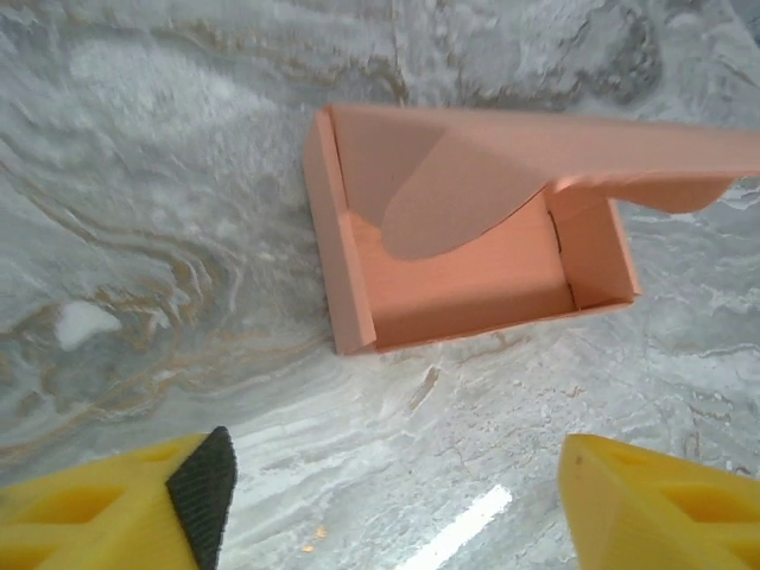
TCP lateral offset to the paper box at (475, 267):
0.045m right
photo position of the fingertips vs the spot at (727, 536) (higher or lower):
higher
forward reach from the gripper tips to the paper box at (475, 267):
0.163m
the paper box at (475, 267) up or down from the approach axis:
down
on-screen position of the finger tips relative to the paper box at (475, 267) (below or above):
below
